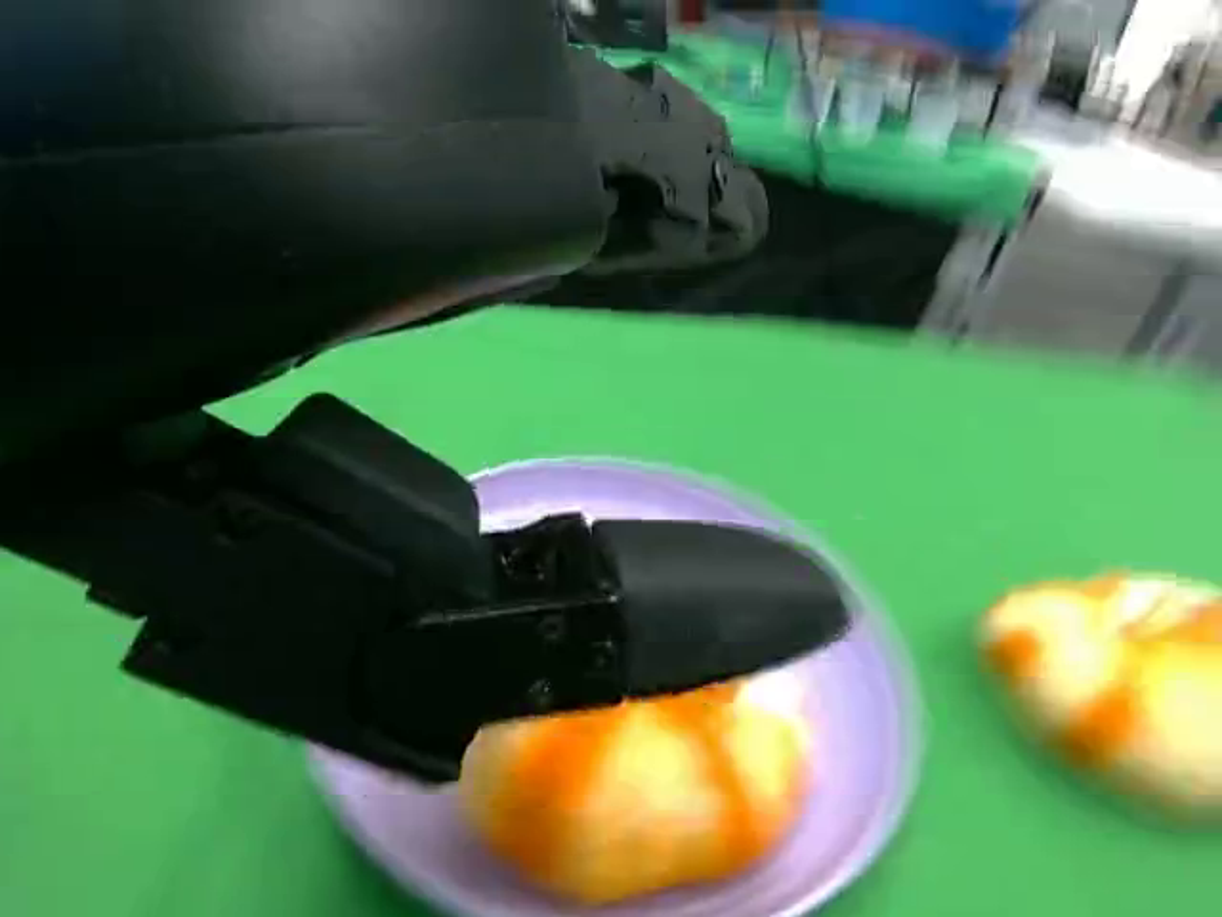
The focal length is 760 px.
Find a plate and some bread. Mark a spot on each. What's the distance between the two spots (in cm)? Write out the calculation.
Plate: at (871, 763), depth: about 23.3 cm
Bread: at (642, 793), depth: about 18.8 cm
Gap across the image: about 7.3 cm
Depth gap = 23.3 - 18.8 = 4.5 cm
Total distance = sqrt(gap across the image^2 + depth gap^2) = sqrt(7.3^2 + 4.5^2) = 8.6 cm
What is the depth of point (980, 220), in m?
0.864
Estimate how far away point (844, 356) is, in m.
0.549
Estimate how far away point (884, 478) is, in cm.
41.1
